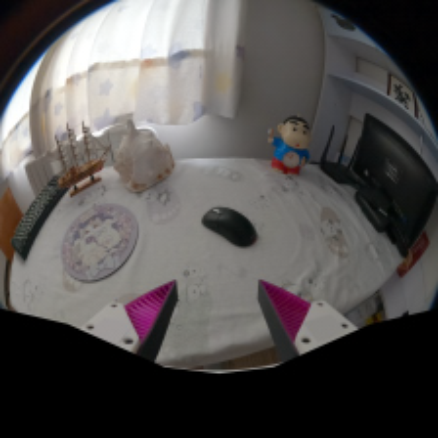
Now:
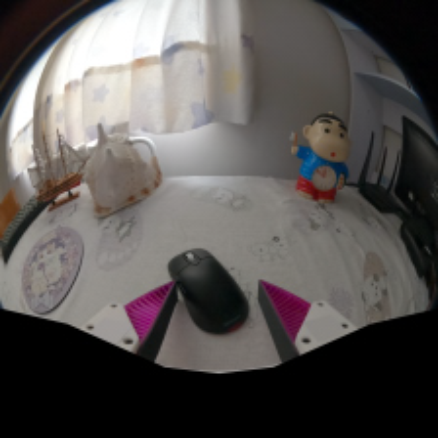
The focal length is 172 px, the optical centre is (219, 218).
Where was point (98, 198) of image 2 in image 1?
[135, 177]
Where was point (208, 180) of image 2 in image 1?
[209, 161]
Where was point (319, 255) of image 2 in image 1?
[289, 206]
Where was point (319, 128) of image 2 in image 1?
[289, 126]
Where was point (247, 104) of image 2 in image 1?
[235, 103]
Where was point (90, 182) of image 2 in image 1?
[126, 166]
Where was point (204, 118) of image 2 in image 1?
[200, 112]
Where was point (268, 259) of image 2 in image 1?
[260, 207]
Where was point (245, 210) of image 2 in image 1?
[240, 181]
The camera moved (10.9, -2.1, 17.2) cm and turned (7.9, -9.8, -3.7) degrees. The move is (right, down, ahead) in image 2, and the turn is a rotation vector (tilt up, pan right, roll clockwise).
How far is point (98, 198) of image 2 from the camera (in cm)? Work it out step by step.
In image 1: (135, 177)
Lens distortion: too large to triangulate
Depth ≈ 29.5 cm
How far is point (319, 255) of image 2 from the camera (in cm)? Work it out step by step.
In image 1: (289, 206)
Lens distortion: too large to triangulate
Depth ≈ 24.8 cm
